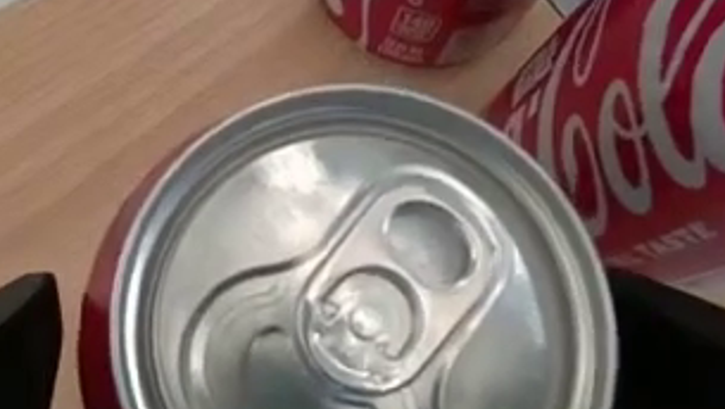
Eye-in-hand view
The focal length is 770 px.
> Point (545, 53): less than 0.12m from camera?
no
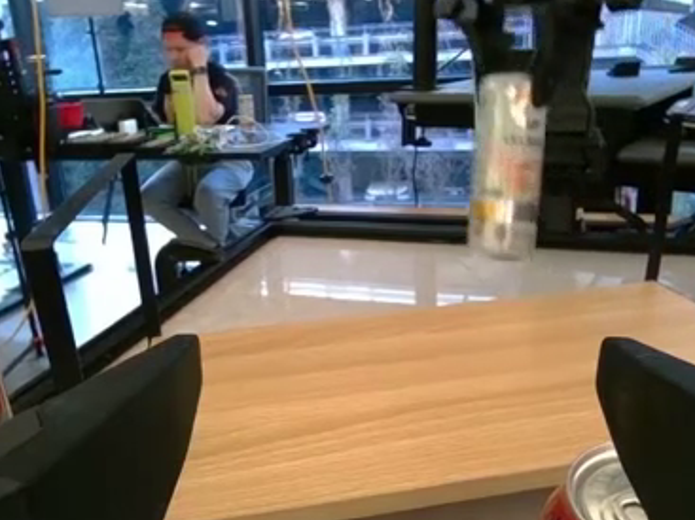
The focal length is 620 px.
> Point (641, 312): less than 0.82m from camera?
yes
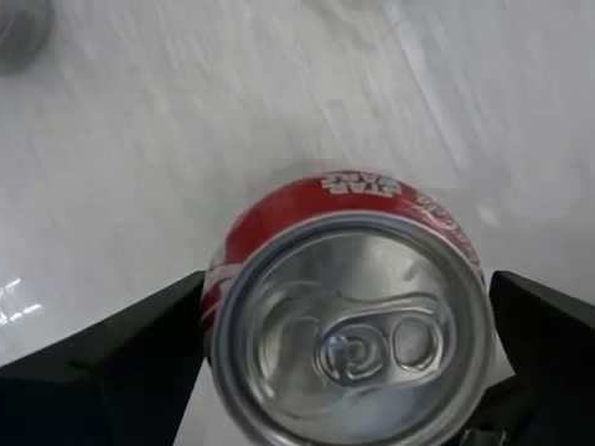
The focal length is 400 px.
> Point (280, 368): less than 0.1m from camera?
yes
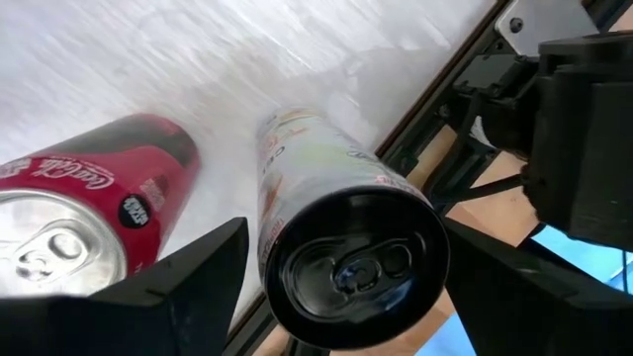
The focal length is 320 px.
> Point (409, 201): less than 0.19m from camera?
yes
